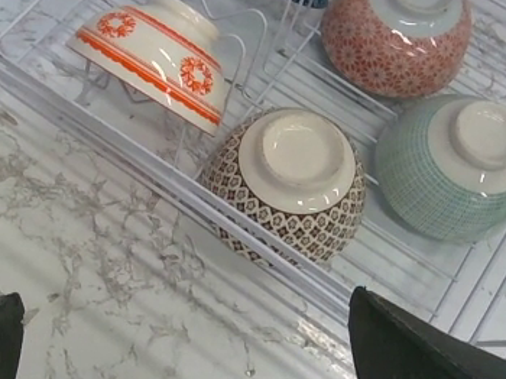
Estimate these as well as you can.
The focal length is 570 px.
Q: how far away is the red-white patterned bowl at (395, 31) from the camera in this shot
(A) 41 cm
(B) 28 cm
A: (A)
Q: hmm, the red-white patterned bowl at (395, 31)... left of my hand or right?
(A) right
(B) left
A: (A)
